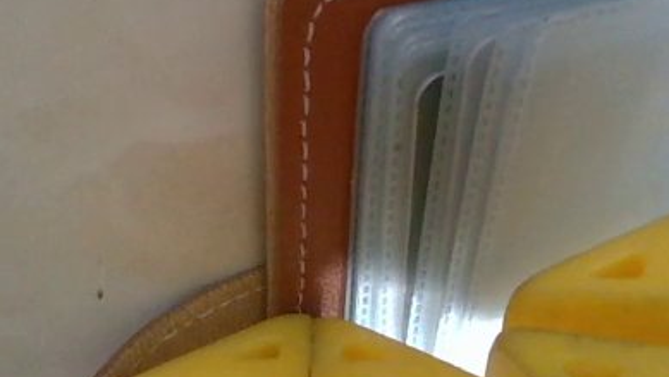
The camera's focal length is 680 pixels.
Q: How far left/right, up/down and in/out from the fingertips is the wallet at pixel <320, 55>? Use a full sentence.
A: Expressed in the hand's own frame, the displacement to the wallet at pixel <320, 55> is 0.001 m right, 0.045 m up and 0.002 m back.
